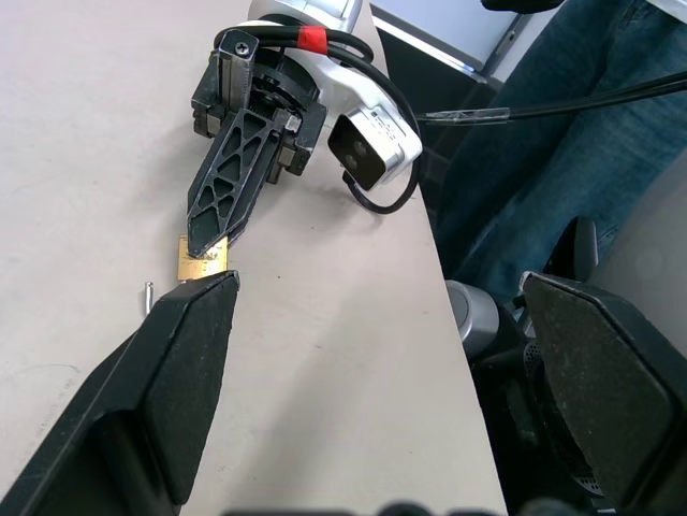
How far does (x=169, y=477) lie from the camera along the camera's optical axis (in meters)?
0.065

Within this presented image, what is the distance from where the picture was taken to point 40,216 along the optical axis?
0.189m

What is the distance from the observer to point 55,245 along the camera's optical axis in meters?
0.184

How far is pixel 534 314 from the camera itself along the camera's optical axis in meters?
0.099

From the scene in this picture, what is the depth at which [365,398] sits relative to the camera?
0.655ft

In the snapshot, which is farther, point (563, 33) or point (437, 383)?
point (563, 33)

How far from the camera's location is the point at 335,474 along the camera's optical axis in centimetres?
17.5

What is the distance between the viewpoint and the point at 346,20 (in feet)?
0.722

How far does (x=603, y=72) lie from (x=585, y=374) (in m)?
0.660

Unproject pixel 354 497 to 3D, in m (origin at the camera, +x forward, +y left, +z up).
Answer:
(0.173, -0.005, -0.098)

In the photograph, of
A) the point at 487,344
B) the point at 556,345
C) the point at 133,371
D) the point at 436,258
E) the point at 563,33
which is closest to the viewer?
the point at 133,371

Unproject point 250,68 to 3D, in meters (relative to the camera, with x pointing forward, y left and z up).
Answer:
(0.175, 0.038, 0.079)

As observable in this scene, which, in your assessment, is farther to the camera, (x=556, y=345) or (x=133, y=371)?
(x=556, y=345)

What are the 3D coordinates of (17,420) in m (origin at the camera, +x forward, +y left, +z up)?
(0.146, 0.114, -0.057)

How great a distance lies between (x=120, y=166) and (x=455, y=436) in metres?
0.220

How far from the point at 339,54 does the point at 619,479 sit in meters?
0.189

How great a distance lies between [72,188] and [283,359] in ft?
0.433

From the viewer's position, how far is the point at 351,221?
0.267m

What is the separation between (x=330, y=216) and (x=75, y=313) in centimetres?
14.4

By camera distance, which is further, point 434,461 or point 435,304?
point 435,304

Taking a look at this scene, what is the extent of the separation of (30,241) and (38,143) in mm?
59

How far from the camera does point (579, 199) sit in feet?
1.932

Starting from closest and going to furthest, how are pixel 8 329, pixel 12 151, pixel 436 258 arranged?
pixel 8 329
pixel 12 151
pixel 436 258
